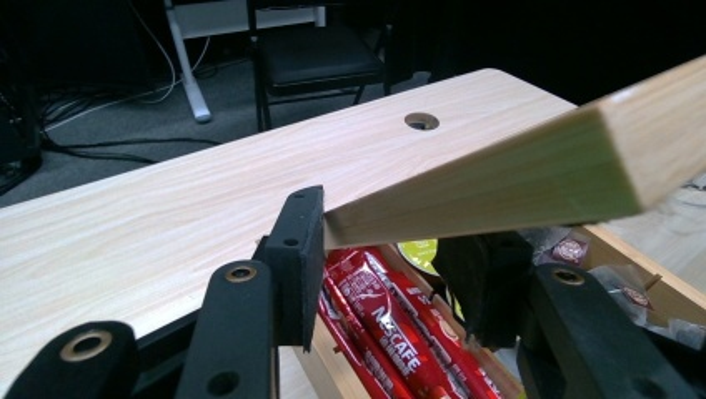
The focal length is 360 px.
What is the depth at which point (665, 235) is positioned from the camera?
14.50 inches

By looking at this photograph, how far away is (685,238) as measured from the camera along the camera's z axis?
0.366m

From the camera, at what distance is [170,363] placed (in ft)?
0.210

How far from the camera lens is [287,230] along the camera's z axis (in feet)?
0.275

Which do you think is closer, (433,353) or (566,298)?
(566,298)

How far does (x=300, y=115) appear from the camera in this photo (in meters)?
1.678

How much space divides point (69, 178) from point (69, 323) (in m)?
1.344

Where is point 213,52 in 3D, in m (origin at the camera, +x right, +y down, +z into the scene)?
(-0.809, -0.857, 2.091)

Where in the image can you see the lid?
(518, 167)

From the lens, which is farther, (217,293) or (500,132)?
(500,132)

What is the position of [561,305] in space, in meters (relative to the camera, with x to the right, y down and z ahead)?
(0.036, 0.018, 0.062)

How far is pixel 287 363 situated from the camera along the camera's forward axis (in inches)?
10.29

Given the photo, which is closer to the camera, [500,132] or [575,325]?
[575,325]

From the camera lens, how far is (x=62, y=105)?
1.694 metres

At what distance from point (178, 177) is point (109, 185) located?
73 millimetres

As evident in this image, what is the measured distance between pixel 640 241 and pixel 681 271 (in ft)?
0.132

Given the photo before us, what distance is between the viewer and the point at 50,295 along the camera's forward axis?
0.293 m

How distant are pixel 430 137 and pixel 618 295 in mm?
302
